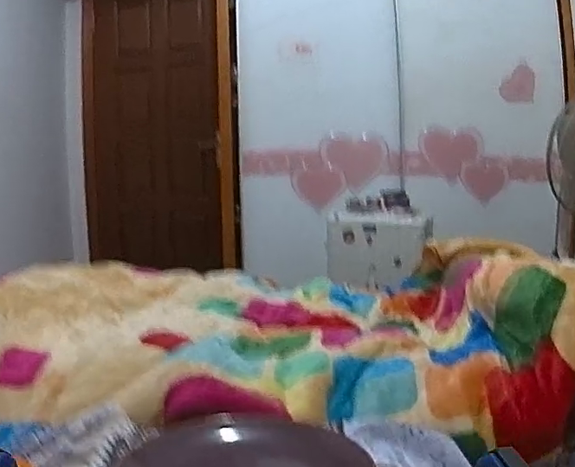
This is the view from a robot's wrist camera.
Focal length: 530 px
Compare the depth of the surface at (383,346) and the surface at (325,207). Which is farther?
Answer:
the surface at (325,207)
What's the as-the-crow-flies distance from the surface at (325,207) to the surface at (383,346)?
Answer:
1.52 m
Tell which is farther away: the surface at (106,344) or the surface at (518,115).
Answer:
the surface at (518,115)
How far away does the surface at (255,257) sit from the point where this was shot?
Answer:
2.31 m
